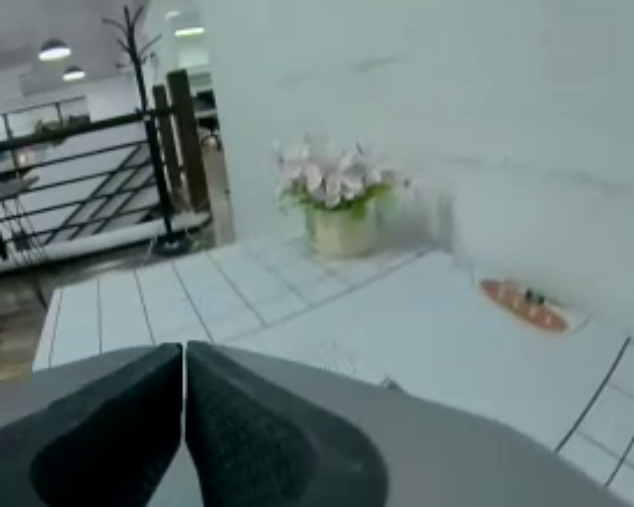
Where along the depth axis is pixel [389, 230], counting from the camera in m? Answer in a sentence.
The z-distance from the camera to pixel [389, 230] is 0.67 m.
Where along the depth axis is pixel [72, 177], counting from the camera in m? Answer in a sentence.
The z-distance from the camera to pixel [72, 177] is 2.25 m.
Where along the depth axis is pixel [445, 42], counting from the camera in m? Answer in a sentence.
The z-distance from the camera to pixel [445, 42] is 0.46 m.
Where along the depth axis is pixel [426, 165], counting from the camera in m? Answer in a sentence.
The z-distance from the camera to pixel [426, 165] is 0.58 m.
